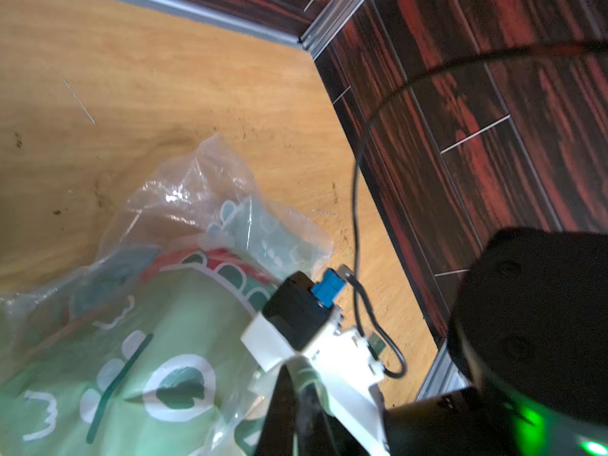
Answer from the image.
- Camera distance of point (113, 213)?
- 247 mm
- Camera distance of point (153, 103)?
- 310 mm
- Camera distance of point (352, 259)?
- 483 mm
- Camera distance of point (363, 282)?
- 485 mm
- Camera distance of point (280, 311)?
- 144 mm
